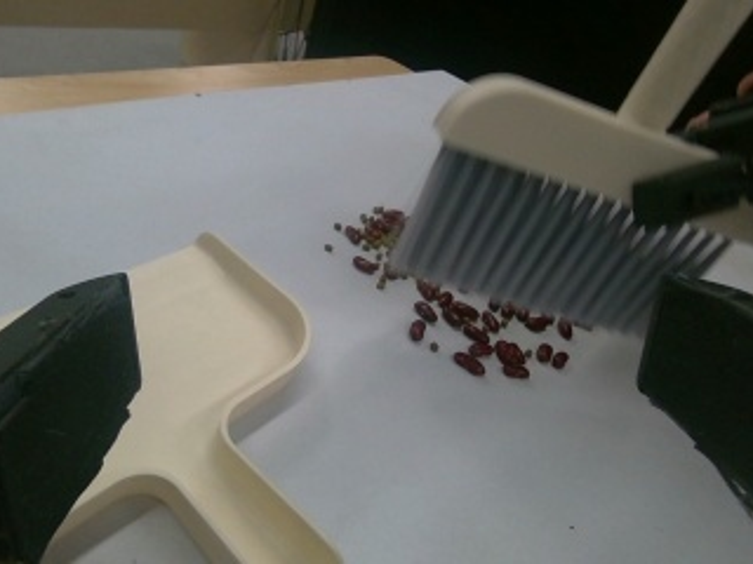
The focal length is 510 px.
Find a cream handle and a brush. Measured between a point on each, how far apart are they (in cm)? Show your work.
Cream handle: at (702, 29), depth ≈ 18.8 cm
Brush: at (523, 233), depth ≈ 23.3 cm
Offset in the image plane ≈ 8.8 cm
Depth offset = 23.3 - 18.8 = 4.5 cm
Distance = √(offset in the image plane² + depth offset²) = √(8.8² + 4.5²) = 9.9 cm
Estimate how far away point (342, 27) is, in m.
1.45
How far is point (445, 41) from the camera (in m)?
1.18
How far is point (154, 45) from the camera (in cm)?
158.7
